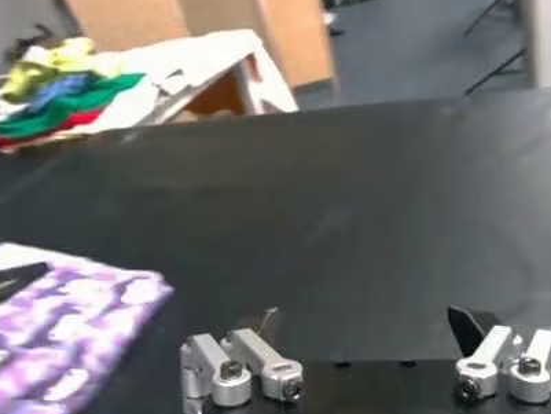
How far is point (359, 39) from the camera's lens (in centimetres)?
361.3

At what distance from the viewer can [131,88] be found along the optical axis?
1074 mm

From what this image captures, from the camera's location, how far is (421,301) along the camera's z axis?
1.069 ft

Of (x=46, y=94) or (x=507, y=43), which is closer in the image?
(x=46, y=94)

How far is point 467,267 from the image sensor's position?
336 millimetres

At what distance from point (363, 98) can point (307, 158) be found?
2.227 meters

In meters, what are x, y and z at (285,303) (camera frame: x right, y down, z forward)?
(0.009, 0.079, 0.375)

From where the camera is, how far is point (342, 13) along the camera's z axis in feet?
14.720

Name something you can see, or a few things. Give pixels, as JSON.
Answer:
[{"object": "shirt", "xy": [26, 351]}]

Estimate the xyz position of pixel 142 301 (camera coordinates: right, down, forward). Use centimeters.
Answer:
(-11.4, 8.2, 41.2)

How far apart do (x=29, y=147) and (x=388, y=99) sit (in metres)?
1.984

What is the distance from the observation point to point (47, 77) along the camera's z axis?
38.69 inches

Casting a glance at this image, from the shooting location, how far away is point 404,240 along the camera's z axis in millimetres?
386

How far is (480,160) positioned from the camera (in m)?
0.439

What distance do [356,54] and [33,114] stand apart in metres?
2.773

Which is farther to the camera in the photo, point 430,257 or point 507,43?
point 507,43

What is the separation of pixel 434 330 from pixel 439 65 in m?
2.749

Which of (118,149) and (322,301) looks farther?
(118,149)
